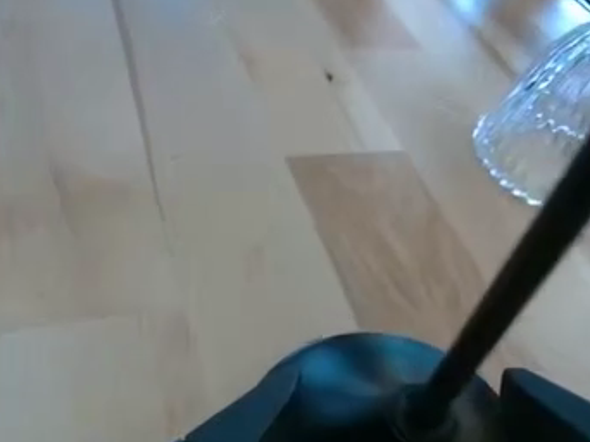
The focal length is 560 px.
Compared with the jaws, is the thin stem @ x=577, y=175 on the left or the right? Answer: right
